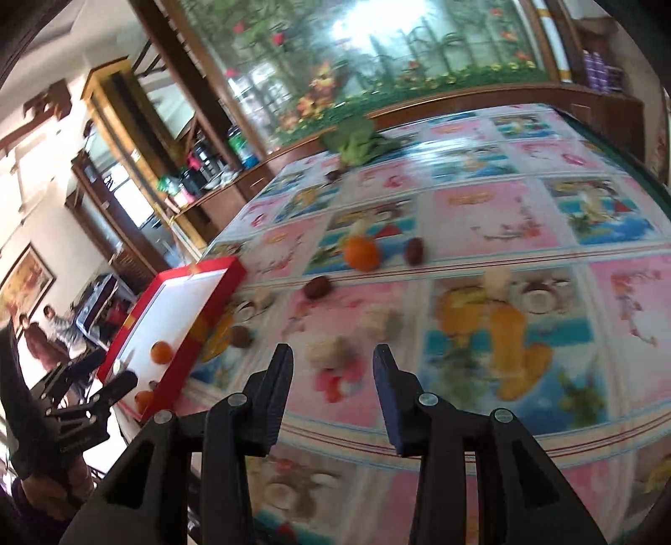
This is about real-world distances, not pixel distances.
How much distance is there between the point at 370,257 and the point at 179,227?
2.26 m

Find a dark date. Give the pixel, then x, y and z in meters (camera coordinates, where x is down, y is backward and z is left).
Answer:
(414,250), at (-0.029, -0.216, -0.071)

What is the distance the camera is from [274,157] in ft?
4.67

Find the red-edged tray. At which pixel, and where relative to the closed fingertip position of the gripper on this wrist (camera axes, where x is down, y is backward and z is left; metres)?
(210, 310), offset (-0.003, -0.168, 0.154)

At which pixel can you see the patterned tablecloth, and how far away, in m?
[482,218], 0.224 m

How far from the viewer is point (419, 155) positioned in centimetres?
40.2

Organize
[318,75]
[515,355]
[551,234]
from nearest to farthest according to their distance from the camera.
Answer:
[515,355] < [551,234] < [318,75]

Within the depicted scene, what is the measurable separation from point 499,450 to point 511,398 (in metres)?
0.08

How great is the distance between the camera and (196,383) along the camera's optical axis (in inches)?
9.43

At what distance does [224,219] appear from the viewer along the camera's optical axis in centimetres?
171.7

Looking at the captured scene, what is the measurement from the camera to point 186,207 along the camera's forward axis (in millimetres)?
1738

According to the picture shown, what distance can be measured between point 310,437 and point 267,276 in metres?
0.22

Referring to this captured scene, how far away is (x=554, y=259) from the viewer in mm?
152

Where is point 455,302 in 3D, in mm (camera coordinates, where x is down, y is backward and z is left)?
(14, -177, -91)

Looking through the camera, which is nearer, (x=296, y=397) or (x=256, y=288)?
(x=296, y=397)

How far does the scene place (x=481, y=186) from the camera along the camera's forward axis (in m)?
0.26

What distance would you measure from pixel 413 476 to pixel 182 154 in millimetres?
2540

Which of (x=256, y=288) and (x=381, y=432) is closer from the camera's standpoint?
(x=381, y=432)

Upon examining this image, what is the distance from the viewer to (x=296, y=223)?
1.332ft

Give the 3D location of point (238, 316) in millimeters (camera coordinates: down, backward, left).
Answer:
(39, -292, 112)

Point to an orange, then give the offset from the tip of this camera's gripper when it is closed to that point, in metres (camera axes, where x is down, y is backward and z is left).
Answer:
(160, 351), offset (0.050, -0.138, 0.219)
